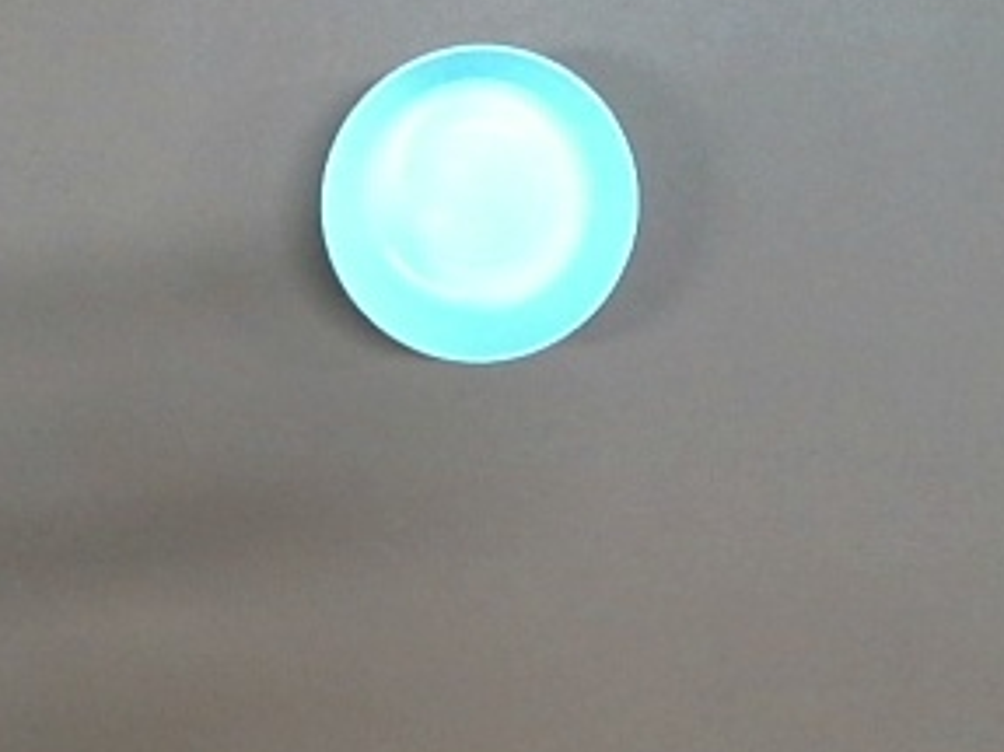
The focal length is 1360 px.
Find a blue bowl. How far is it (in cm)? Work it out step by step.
Location: (477, 208)
Edges: (323, 204), (638, 204)
Apparent size = 638 − 323 = 315 px
Actual size ≈ 12.5 cm
Distance = focal length × actual size ÷ apparent size = 1360 × 12.5 ÷ 315 = 54.0 cm
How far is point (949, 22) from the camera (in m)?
0.523
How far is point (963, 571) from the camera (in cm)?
58.4
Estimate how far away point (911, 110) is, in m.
0.533
